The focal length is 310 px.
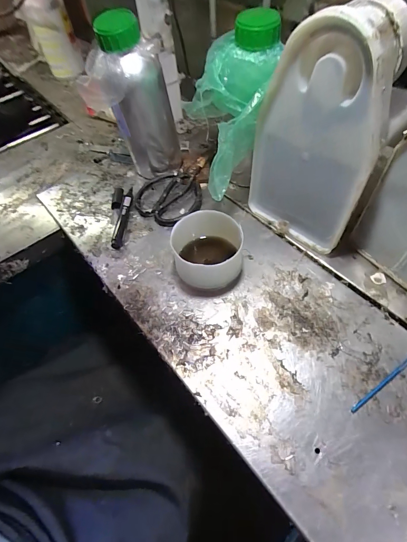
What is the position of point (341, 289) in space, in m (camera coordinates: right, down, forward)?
(0.180, 0.024, 0.401)

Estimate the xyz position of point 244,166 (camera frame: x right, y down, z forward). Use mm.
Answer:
(69, -178, 524)

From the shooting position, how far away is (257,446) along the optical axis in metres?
0.306

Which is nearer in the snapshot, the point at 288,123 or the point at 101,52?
the point at 288,123

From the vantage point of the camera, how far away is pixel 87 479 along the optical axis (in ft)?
1.339

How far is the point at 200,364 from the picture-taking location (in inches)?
14.01

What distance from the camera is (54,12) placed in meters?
0.743

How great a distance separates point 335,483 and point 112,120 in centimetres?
72.2

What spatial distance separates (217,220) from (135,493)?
39.2 centimetres

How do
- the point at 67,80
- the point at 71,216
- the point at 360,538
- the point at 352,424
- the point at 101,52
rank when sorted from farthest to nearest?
the point at 67,80 → the point at 71,216 → the point at 101,52 → the point at 352,424 → the point at 360,538

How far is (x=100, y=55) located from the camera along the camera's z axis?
15.93 inches

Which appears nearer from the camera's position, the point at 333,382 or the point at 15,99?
the point at 333,382

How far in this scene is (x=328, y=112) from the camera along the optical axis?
319 mm

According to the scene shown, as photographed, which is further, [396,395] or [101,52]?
[101,52]

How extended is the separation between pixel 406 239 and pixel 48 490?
561 mm

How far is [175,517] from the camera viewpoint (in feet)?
1.340

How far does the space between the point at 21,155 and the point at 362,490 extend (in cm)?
79.3

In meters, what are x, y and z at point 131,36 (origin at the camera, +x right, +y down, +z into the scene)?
(-0.092, -0.297, 0.390)

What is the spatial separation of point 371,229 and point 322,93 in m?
0.184

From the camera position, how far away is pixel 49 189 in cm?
55.1

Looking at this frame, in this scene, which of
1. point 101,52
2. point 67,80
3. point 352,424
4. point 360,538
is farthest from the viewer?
point 67,80

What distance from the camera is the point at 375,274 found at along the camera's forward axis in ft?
1.336

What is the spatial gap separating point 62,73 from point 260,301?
2.731 ft
